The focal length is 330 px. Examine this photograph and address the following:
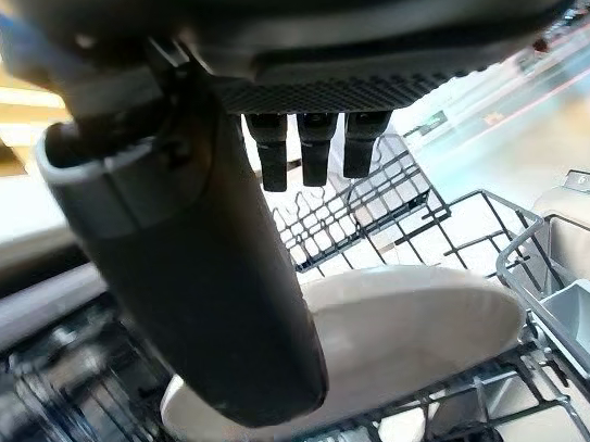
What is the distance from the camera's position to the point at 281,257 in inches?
3.03

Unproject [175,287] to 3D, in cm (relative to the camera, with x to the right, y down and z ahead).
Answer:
(-2.3, 1.3, 6.3)

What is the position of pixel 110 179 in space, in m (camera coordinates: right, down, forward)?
(-0.029, -0.006, 0.052)

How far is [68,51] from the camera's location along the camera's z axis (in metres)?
0.05

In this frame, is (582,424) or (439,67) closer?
(439,67)

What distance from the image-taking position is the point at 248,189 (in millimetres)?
65

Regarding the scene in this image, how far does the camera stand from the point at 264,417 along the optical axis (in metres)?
0.10

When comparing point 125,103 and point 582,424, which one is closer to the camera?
point 125,103

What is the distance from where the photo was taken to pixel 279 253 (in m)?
0.08

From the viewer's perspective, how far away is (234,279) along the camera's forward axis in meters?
0.07

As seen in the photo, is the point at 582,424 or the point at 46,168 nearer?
the point at 46,168

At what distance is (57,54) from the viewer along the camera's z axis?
47 mm

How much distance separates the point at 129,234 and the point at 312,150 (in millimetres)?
127

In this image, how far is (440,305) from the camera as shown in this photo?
14.1cm

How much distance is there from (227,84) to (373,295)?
0.10 meters

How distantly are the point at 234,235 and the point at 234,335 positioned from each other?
0.03m

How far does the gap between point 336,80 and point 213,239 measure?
38 mm

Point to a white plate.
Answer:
(410, 331)
